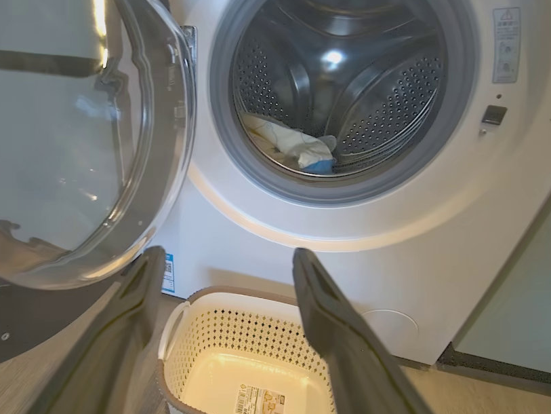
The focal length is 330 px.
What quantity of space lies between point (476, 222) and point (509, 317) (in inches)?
7.74

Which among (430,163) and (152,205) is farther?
(430,163)

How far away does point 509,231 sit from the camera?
0.488 metres

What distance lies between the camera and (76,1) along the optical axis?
0.808ft

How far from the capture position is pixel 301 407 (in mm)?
573

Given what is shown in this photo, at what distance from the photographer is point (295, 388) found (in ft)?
1.970

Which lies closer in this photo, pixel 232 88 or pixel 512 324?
pixel 232 88

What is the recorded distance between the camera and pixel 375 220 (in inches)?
21.13

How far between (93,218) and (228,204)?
252 mm

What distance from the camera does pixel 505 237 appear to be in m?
0.493

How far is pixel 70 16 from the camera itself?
248 millimetres

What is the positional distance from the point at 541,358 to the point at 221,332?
21.48 inches

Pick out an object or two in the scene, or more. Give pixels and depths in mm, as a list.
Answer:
- label [260, 402]: 568 mm
- basket [229, 324]: 614 mm

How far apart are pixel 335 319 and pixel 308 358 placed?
0.599m

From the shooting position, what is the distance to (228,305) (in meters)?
0.596

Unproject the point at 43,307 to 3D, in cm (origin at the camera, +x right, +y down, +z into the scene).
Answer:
(-23.5, 10.3, 31.0)

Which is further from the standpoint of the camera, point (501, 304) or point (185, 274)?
point (185, 274)

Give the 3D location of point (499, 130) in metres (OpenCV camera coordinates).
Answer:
(0.269, -0.092, 0.437)
